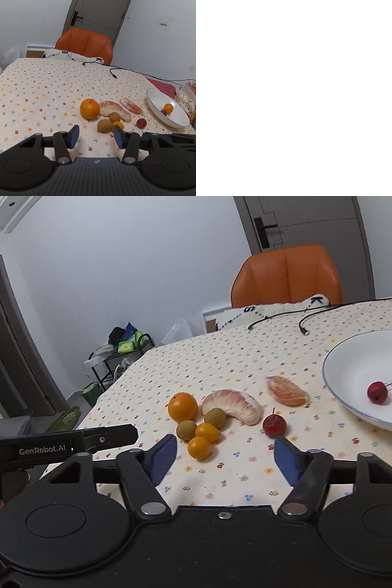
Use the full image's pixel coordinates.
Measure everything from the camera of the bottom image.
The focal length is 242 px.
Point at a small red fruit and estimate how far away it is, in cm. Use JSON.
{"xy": [274, 425], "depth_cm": 24.5}
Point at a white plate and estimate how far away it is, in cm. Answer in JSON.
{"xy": [373, 349], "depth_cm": 29.4}
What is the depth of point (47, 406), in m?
2.37
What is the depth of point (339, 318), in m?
0.48
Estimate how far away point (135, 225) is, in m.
1.50
